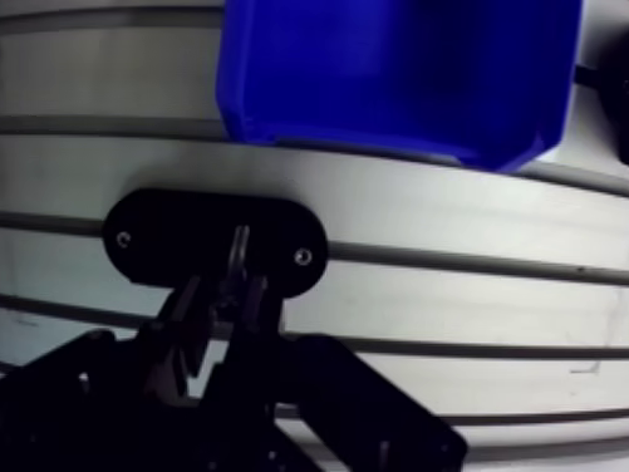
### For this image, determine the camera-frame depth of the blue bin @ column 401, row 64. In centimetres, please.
19.1 centimetres or so.

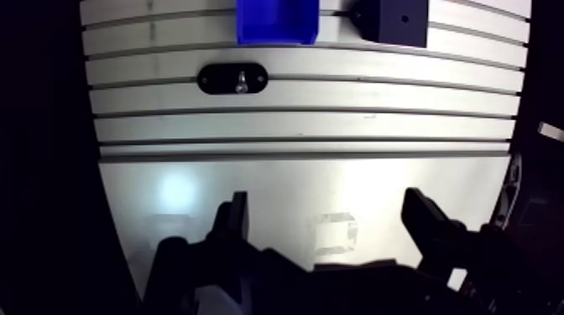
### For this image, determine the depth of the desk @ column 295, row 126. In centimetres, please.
50.4 centimetres or so.

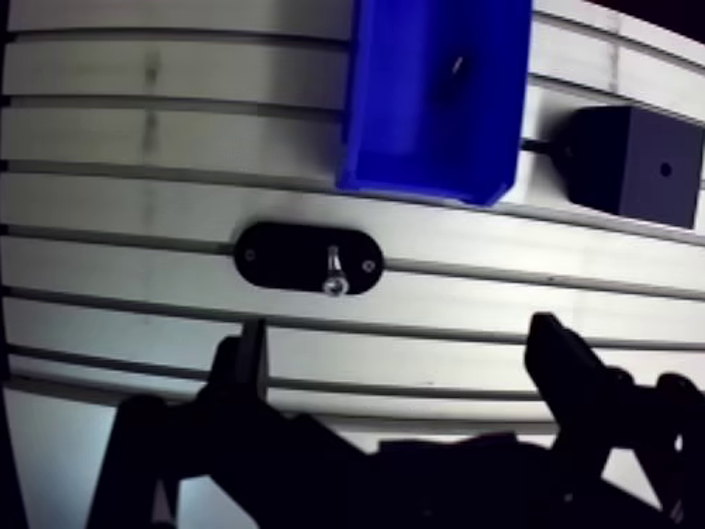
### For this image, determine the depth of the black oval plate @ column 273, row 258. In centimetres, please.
36.8 centimetres or so.

